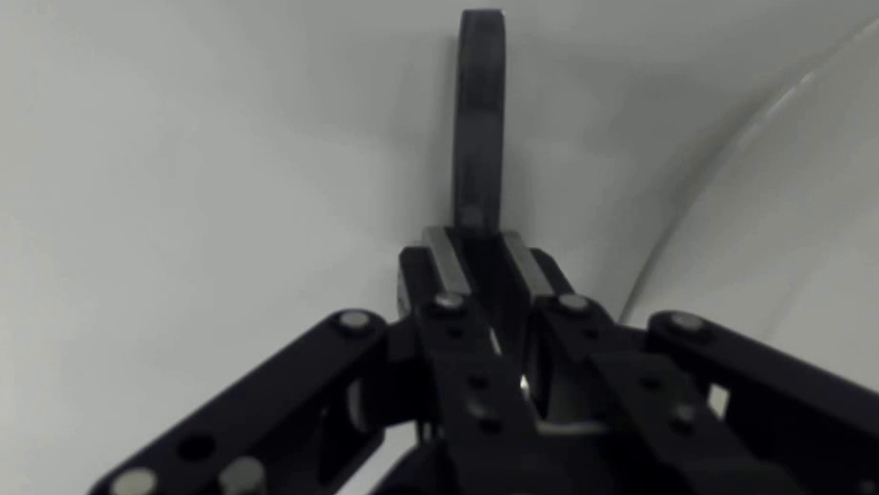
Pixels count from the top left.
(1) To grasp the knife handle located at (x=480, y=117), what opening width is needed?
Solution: 12 millimetres
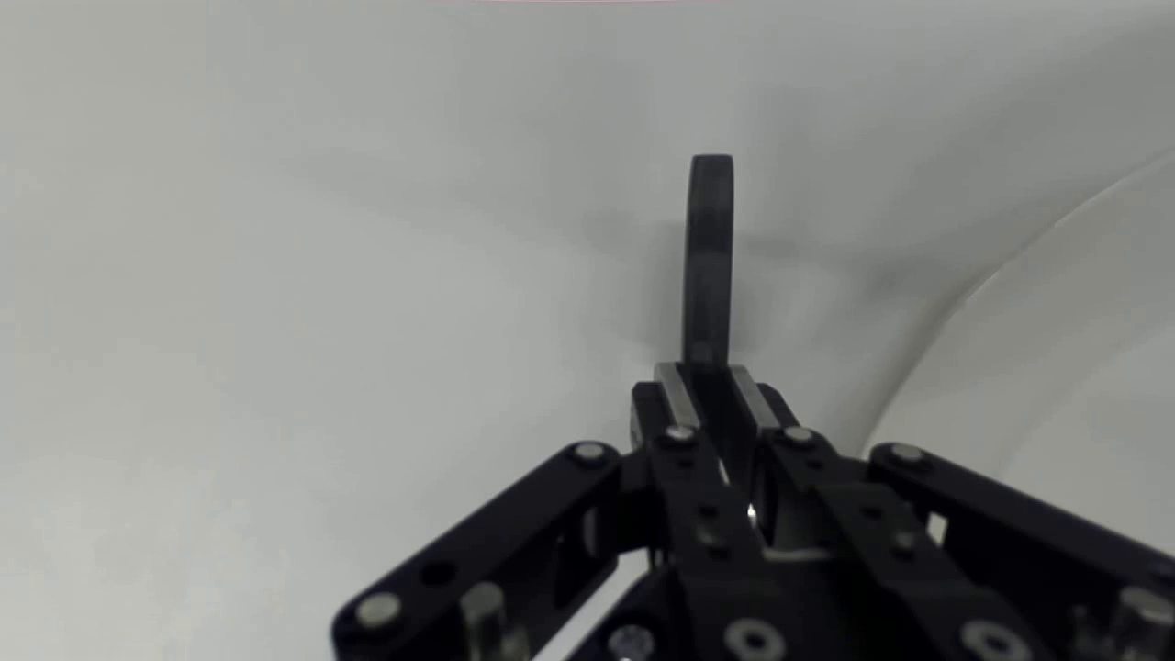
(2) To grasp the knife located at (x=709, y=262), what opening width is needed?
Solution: 12 millimetres
